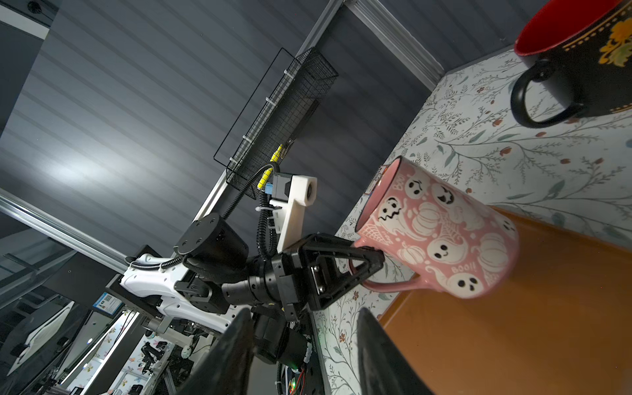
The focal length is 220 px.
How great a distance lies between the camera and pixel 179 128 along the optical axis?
2.138 ft

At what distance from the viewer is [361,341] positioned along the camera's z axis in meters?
0.089

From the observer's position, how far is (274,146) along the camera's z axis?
687 mm

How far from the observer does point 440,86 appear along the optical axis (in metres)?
0.627

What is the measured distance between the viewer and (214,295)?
294 millimetres

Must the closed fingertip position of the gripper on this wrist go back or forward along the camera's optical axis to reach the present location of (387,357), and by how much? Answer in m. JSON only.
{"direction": "back", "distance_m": 0.027}

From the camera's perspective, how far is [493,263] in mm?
178

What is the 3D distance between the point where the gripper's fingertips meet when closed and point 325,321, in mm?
463

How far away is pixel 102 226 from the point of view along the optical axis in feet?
2.233

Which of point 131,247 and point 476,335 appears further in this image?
point 131,247

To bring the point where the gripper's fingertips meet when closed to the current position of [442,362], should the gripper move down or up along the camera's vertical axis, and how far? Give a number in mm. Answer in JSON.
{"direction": "down", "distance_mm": 138}

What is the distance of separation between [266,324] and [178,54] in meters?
0.689

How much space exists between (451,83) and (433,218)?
1.870 feet

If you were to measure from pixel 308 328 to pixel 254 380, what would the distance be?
0.257m

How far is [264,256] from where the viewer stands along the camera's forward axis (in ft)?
0.872

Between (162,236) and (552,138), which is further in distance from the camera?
(162,236)

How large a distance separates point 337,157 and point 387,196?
0.559 metres

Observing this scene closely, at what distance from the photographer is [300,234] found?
26.4 cm

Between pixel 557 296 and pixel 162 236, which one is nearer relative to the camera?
pixel 557 296

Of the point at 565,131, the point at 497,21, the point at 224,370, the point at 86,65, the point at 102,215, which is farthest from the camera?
the point at 102,215

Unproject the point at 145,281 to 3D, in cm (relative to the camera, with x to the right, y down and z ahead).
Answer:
(-27.6, 14.5, 38.5)

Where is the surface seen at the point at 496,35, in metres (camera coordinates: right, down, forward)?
(0.441, -0.336, 0.506)

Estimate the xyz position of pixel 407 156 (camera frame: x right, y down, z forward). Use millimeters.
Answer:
(269, -88, 581)

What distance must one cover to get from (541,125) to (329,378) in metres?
0.479

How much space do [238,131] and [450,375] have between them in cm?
66.8

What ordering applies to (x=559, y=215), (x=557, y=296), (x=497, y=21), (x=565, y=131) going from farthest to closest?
(x=497, y=21)
(x=565, y=131)
(x=559, y=215)
(x=557, y=296)

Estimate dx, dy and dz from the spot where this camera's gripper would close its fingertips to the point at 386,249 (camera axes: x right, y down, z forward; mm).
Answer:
(79, 1, 118)
